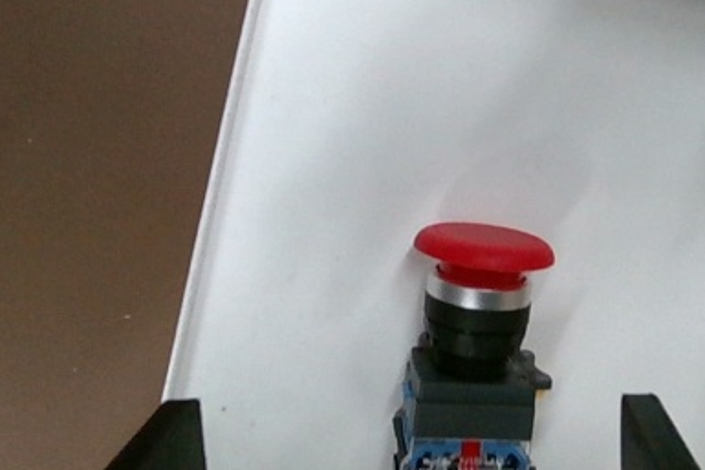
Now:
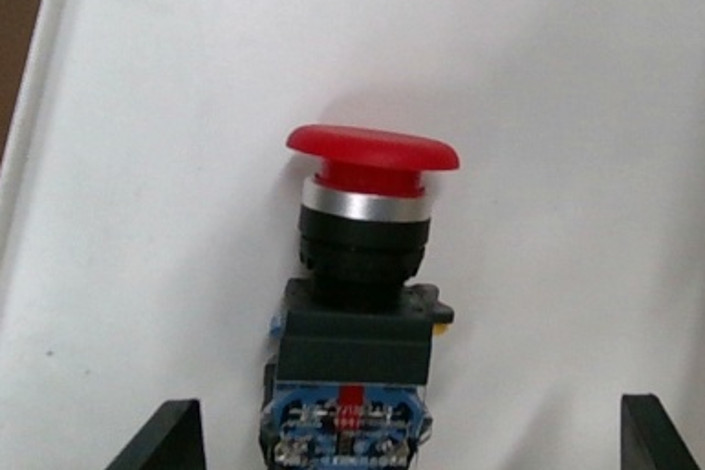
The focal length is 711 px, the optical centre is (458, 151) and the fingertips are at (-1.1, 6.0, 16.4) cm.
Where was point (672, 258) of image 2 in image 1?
out of view
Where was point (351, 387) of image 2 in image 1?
[471, 443]
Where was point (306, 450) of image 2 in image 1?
out of view
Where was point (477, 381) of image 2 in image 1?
[572, 435]
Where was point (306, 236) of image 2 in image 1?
[430, 319]
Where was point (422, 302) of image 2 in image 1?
[523, 369]
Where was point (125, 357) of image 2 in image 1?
[282, 412]
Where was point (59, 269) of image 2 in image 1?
[230, 342]
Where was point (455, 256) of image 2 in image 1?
[550, 327]
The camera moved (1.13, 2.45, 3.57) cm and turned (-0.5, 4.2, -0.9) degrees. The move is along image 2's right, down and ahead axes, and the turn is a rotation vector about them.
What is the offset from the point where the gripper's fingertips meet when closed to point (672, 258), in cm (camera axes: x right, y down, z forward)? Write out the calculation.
In image 1: out of view, so can't triangulate
Depth by eye ≈ 19.8 cm
Right of the camera = (x − centre x) × depth ÷ focal length = (672 − 458) × 19.8 ÷ 711 = 6.0 cm
Down from the camera = (y − centre y) × depth ÷ focal length = (258 − 151) × 19.8 ÷ 711 = 3.0 cm
From the fingertips = (right, down, depth) − fingertips = (6.0, 3.0, 19.8) − (-1.1, 6.0, 16.4) = (7.1, -3.0, 3.4) cm
If I closed now, would that point be between the fingertips? no
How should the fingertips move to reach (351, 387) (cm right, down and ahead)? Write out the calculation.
In image 1: (471, 443)
Lens distortion: small
Corrected for the turn = (471, 443) rotated by (0.5, -4.2, 0.9) degrees = (414, 436)
Parallax in x = 414 − 351 = 63 px
Pixels from centre = 414 − 458 = -44 px
Depth = (focal length × move right − pixels from centre × move ahead) ÷ parallax = (711 × 1.13 − (-44) × 3.57) ÷ 63 = (803.43 − (-157.08)) ÷ 63 = 960.51 ÷ 63 = 15.2 cm
Right of the camera = (x − centre x) × depth ÷ focal length = (351 − 458) × 15.2 ÷ 711 = -2.3 cm
Down from the camera = (y − centre y) × depth ÷ focal length = (387 − 151) × 15.2 ÷ 711 = 5.0 cm
From the fingertips = (right, down, depth) − fingertips = (-2.3, 5.0, 15.2) − (-1.1, 6.0, 16.4) = (-1.2, -1.0, -1.2) cm
If I closed now, would that point be between the fingertips? maybe
